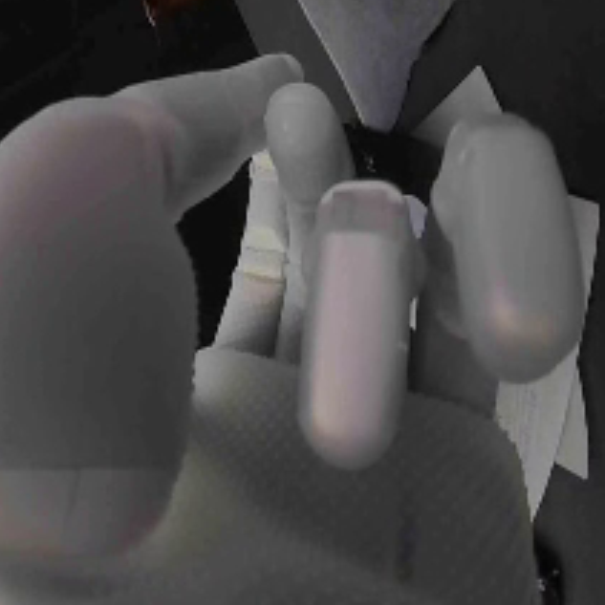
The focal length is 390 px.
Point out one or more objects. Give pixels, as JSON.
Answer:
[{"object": "white sheet", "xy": [529, 397]}]

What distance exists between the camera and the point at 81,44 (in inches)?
27.69

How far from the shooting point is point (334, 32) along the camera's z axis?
223 millimetres

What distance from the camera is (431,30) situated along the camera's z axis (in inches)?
5.74

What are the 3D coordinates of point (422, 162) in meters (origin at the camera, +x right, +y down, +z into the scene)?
(0.065, -0.055, 0.199)

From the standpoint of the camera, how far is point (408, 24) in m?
0.157

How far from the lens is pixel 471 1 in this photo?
0.122 meters

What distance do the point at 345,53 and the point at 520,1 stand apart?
0.137 m

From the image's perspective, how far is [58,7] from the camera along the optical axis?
2.260 feet

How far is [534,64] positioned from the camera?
11.1 cm

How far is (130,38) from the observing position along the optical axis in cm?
71.1

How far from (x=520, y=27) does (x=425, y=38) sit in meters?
0.052

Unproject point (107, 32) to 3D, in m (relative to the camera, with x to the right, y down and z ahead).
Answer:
(-0.428, -0.482, 0.707)
